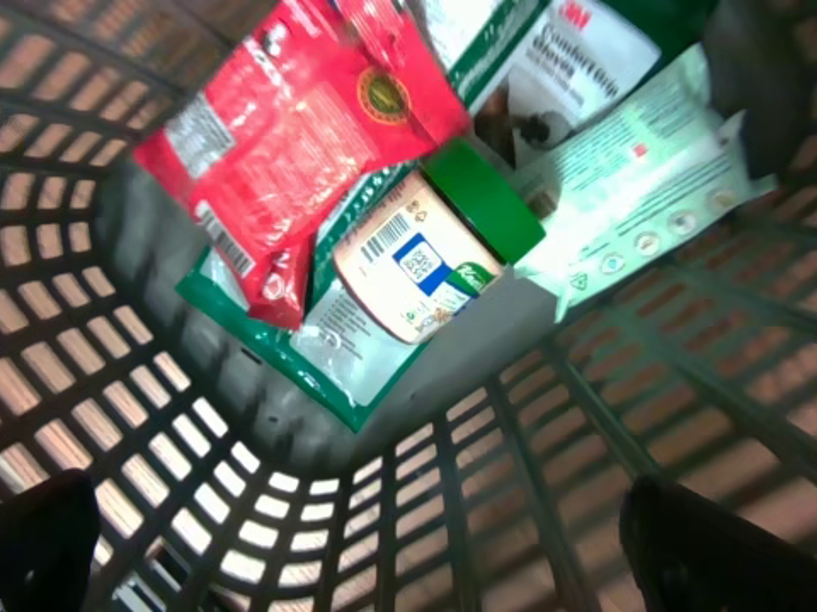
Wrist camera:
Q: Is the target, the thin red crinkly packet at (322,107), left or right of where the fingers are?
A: Left
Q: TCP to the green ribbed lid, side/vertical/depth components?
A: 1.8 inches right, 0.8 inches up, 6.6 inches forward
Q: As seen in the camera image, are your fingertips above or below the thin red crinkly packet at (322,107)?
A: Below
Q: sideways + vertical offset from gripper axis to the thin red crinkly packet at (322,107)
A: 0.6 inches left, 1.6 inches up
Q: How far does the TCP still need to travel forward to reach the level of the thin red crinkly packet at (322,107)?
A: 8.1 inches
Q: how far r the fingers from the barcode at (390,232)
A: 6.6 inches
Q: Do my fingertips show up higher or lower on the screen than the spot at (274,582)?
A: Higher
